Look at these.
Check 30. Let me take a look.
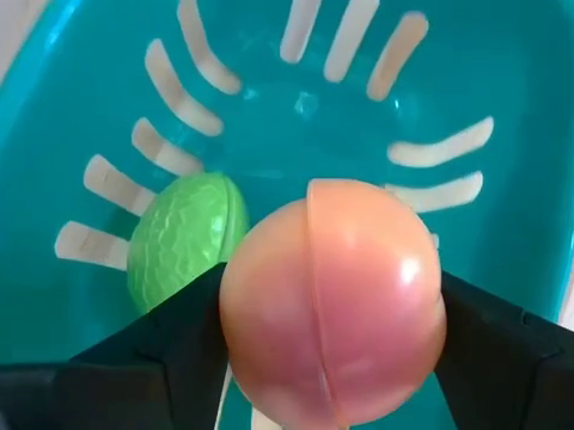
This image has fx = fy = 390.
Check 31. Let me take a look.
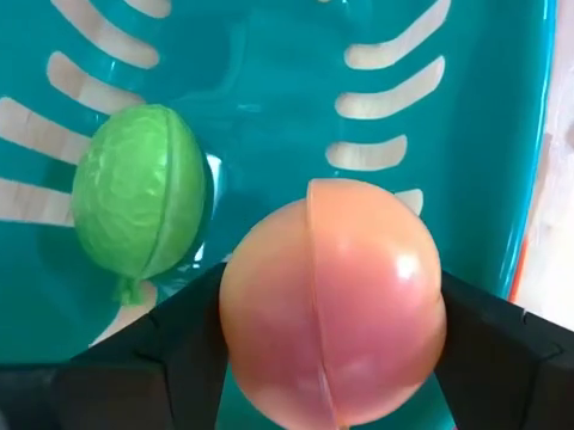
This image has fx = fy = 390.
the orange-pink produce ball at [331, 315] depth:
3 in.
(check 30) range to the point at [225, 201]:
6 in.
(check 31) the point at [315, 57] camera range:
8 in.
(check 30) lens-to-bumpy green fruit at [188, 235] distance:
6 in.
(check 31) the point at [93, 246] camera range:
6 in.
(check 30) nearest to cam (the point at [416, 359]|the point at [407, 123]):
The point at [416, 359].
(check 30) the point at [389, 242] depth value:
3 in.
